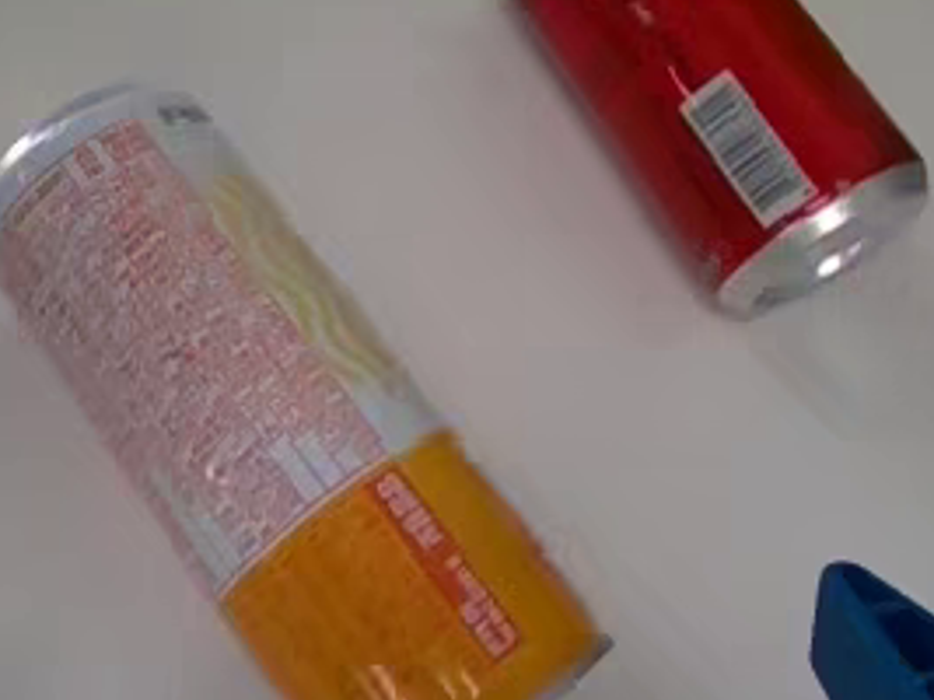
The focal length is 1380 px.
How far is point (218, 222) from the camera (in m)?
0.243
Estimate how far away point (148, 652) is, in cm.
25.5
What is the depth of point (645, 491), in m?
0.289
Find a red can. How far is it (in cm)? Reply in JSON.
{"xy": [760, 152], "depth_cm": 27.9}
